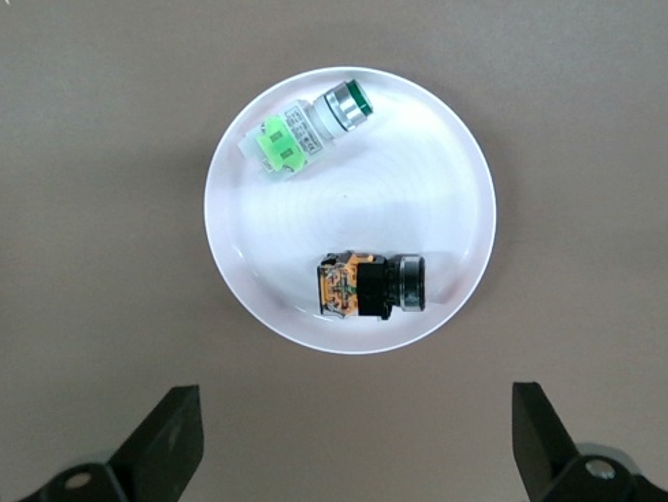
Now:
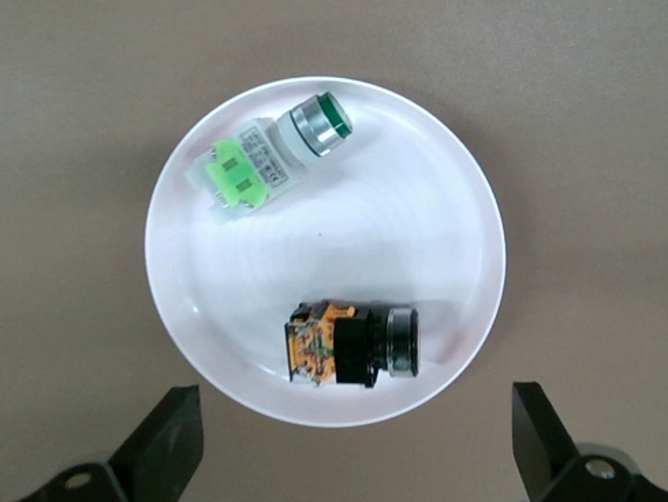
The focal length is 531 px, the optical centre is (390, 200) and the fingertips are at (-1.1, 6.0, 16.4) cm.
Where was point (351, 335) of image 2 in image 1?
[371, 276]
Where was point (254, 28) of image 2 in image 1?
[294, 27]
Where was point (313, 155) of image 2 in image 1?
[342, 129]
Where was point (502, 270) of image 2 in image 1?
[493, 225]
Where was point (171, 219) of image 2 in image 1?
[225, 182]
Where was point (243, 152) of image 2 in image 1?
[287, 126]
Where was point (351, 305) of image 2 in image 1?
[370, 254]
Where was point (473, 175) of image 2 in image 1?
[470, 148]
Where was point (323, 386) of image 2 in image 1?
[347, 318]
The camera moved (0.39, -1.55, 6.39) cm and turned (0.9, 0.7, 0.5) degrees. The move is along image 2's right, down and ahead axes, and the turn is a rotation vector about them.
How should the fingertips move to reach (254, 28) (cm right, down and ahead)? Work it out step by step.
In image 1: (294, 27)
Lens distortion: small
Corrected for the turn = (294, 27) rotated by (-0.9, -0.7, -0.5) degrees = (286, 37)
Shift in x = 286 - 254 = 32 px
Pixels from centre = 286 - 390 = -104 px
Depth = (focal length * move right - pixels from centre * move ahead) / shift = (531 * 0.39 - (-104) * 6.39) / 32 = (207.09 - (-664.56)) / 32 = 871.65 / 32 = 27.2 cm
Right of the camera = (x - centre x) * depth / focal length = (254 - 390) * 27.2 / 531 = -7.0 cm
Down from the camera = (y - centre y) * depth / focal length = (28 - 200) * 27.2 / 531 = -8.8 cm
Offset = (right, down, depth) - fingertips = (-7.0, -8.8, 27.2) - (-1.1, 6.0, 16.4) = (-5.9, -14.8, 10.8) cm
If I closed now, would that point be between the fingertips? no
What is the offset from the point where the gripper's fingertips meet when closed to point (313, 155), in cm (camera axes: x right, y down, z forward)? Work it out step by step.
In image 1: (342, 129)
Lens distortion: small
Corrected for the turn = (342, 129) rotated by (-0.9, -0.7, -0.5) degrees = (335, 138)
Shift in x = 335 - 313 = 22 px
Pixels from centre = 335 - 390 = -55 px
Depth = (focal length * move right - pixels from centre * move ahead) / shift = (531 * 0.39 - (-55) * 6.39) / 22 = (207.09 - (-351.45)) / 22 = 558.54 / 22 = 25.4 cm
Right of the camera = (x - centre x) * depth / focal length = (313 - 390) * 25.4 / 531 = -3.7 cm
Down from the camera = (y - centre y) * depth / focal length = (155 - 200) * 25.4 / 531 = -2.2 cm
Offset = (right, down, depth) - fingertips = (-3.7, -2.2, 25.4) - (-1.1, 6.0, 16.4) = (-2.6, -8.2, 9.0) cm
If I closed now, would that point be between the fingertips? no
